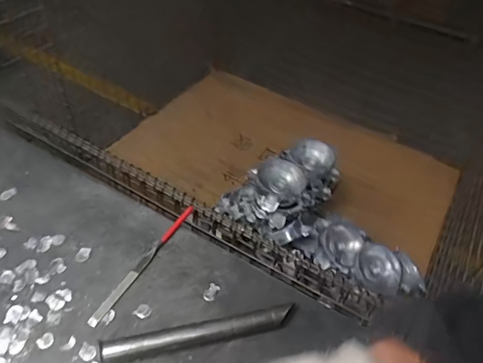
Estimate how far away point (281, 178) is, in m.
1.018
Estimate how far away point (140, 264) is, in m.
0.453
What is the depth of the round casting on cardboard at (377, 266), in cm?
105.9
